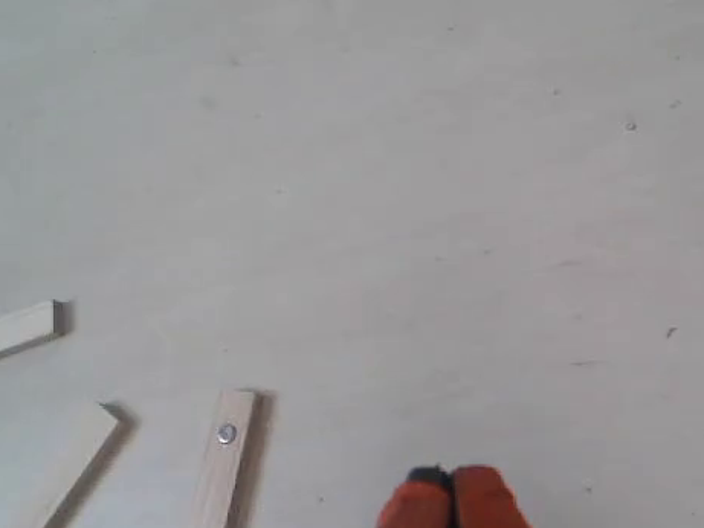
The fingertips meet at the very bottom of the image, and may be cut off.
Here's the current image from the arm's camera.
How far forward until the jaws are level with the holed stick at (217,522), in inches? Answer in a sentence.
Only counting the approach direction, the holed stick at (217,522) is forward of the fingertip plane by 6.3 inches.
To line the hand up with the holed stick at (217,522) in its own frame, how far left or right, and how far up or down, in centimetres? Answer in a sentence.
To line the gripper up with the holed stick at (217,522) in its own frame, it should move 9.5 centimetres left and 11.3 centimetres down.
